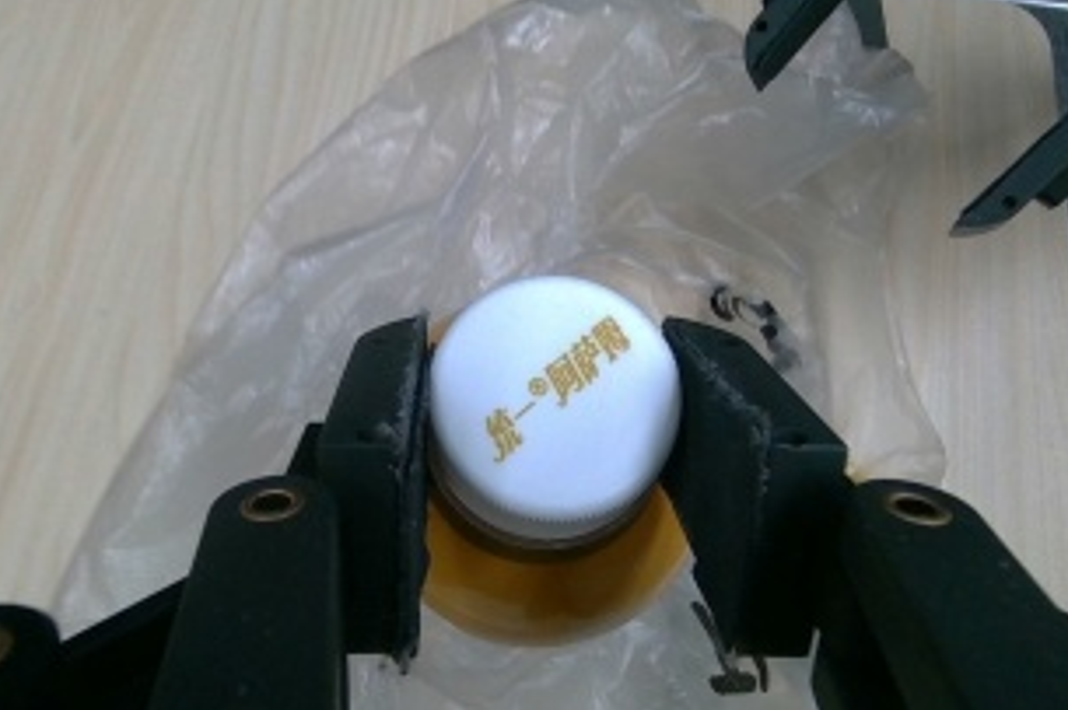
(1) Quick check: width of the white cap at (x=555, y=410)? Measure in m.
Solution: About 0.030m.
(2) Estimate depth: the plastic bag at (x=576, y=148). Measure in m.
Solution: About 0.233m.
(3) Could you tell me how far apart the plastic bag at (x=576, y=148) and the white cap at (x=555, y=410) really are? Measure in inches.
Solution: About 6.2in.
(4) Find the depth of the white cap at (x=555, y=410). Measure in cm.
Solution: About 9.1cm.
